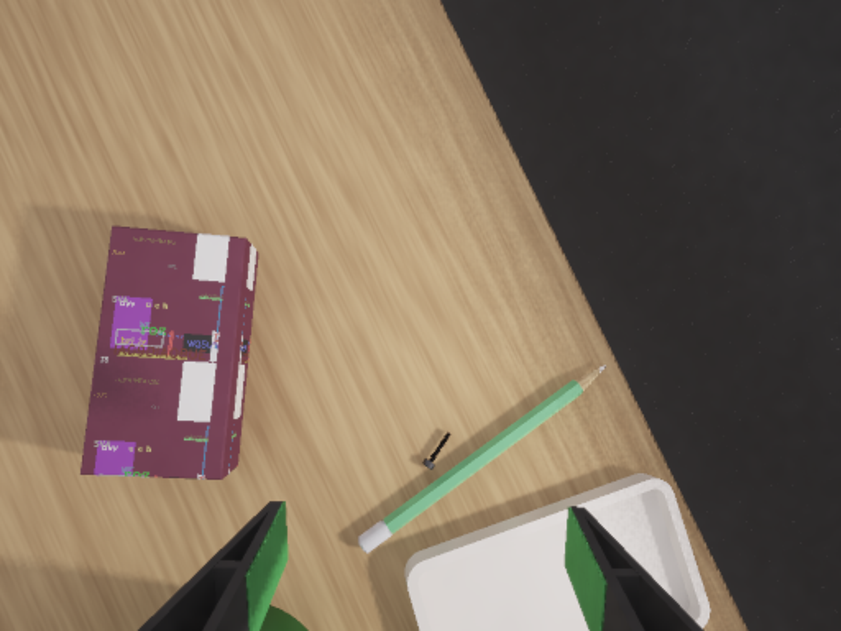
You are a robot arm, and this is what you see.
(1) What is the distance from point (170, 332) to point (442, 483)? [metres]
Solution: 0.13
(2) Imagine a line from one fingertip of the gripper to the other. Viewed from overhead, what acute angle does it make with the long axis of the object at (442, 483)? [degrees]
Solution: 35
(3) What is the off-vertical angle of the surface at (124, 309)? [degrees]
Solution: 90
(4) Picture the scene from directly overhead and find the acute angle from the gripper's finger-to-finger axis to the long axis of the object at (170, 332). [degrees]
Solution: 87
